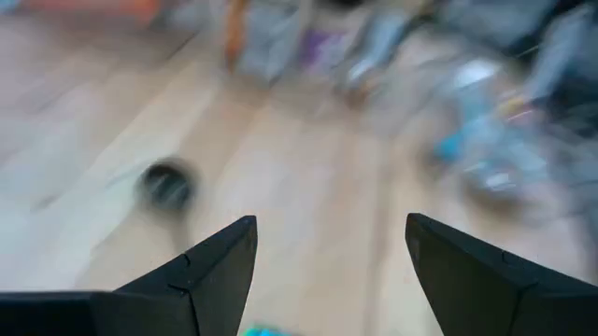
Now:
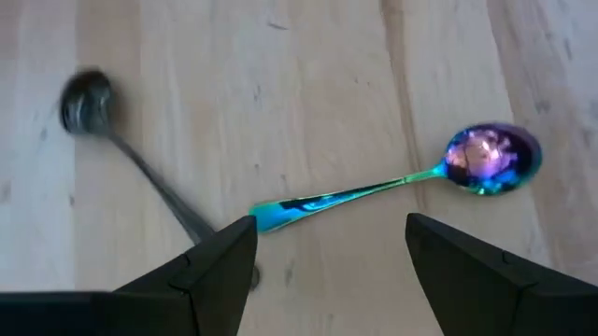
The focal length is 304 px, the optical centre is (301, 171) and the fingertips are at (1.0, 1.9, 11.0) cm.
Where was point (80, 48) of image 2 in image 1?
[188, 143]
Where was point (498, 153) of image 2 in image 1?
out of view
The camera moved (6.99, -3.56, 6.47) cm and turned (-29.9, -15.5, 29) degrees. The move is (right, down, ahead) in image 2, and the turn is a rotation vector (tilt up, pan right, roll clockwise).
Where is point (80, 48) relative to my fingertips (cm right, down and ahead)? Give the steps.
Match in image 1: (188, 143)
Lens distortion: small
Without the rotation = (188, 143) rotated by (29.9, 15.5, -29) degrees = (222, 21)
Shift in x = 222 − 80 = 142 px
Pixels from centre = 222 − 301 = -79 px
Depth = (focal length × move right − pixels from centre × move ahead) ÷ shift = (304 × 6.99 − (-79) × 6.47) ÷ 142 = (2124.96 − (-511.13)) ÷ 142 = 2636.09 ÷ 142 = 18.6 cm
Right of the camera ≈ -13.7 cm
Down from the camera ≈ -7.6 cm
Offset = (right, down, depth) − fingertips = (-13.7, -7.6, 18.6) − (1.0, 1.9, 11.0) = (-14.7, -9.5, 7.6) cm
Between the fingers? no
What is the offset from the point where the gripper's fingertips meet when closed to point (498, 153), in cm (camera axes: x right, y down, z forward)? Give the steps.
Match in image 1: out of view, so can't triangulate
Depth ≈ 12.1 cm
Right of the camera = (x − centre x) × depth ÷ focal length = (498 − 301) × 12.1 ÷ 304 = 7.8 cm
Down from the camera = (y − centre y) × depth ÷ focal length = (153 − 171) × 12.1 ÷ 304 = -0.7 cm
Offset = (right, down, depth) − fingertips = (7.8, -0.7, 12.1) − (1.0, 1.9, 11.0) = (6.8, -2.6, 1.1) cm
Between the fingers? no
